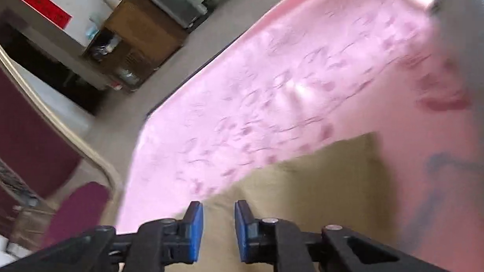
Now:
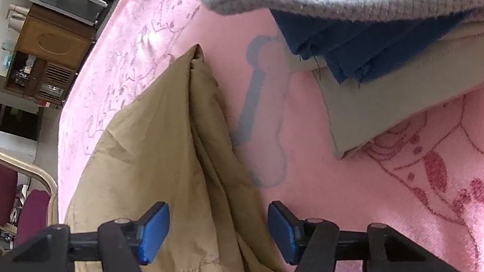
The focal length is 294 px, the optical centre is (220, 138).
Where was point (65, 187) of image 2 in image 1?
[138, 197]
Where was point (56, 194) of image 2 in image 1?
[119, 196]
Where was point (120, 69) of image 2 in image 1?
[246, 106]
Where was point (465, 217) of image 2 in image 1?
out of view
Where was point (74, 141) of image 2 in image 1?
[161, 154]
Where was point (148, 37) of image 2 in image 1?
[293, 87]
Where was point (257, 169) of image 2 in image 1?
out of view
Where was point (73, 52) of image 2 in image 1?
[159, 47]
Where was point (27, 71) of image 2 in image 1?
[109, 50]
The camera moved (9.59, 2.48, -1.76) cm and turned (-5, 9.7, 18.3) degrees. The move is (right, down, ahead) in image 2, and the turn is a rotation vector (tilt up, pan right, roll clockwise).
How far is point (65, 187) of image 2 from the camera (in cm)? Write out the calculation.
Same point in image 1: (138, 197)
Lens distortion: too large to triangulate
Estimated depth ≈ 49.1 cm
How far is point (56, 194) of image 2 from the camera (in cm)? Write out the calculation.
Same point in image 1: (119, 196)
Lens distortion: too large to triangulate
Estimated depth ≈ 56.1 cm
